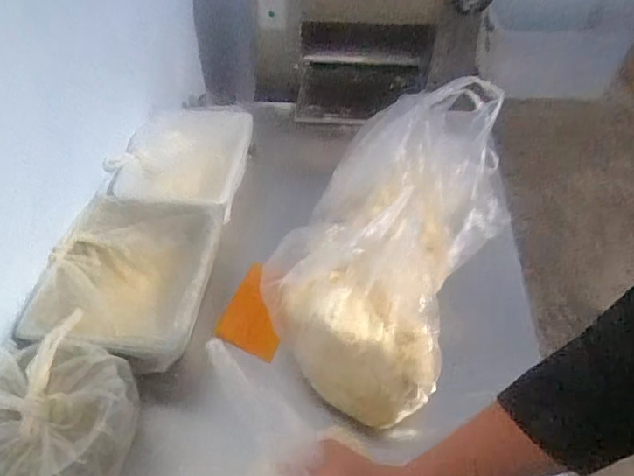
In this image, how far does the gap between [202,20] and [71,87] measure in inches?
12.88

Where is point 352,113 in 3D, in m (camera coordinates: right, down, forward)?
(0.087, -0.306, 1.224)

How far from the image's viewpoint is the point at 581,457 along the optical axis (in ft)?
1.50

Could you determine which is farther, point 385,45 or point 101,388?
point 385,45

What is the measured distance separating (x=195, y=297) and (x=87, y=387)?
0.20 m

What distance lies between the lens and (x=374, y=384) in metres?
0.66

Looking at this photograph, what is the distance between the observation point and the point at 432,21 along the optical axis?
3.932 ft

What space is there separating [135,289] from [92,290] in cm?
7.8

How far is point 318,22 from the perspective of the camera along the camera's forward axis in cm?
108.8

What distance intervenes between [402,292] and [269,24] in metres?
0.69

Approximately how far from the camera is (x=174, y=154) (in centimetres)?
106.6

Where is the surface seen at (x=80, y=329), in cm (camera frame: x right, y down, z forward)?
(-34.8, 13.5, 70.2)

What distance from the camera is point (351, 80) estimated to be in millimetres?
1332

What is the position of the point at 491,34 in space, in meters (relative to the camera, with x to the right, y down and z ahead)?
(0.476, -0.559, 1.401)

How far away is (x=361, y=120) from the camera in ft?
3.94

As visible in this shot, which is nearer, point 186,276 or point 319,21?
point 186,276

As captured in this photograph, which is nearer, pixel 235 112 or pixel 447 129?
pixel 447 129

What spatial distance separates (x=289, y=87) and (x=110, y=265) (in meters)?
0.78

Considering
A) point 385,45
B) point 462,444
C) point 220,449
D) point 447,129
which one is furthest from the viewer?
point 385,45

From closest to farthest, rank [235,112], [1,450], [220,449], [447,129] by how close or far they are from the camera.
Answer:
[1,450] → [220,449] → [447,129] → [235,112]

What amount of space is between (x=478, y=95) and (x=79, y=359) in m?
0.72

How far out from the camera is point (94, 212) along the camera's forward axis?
84.6cm

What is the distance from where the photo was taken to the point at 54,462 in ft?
1.89
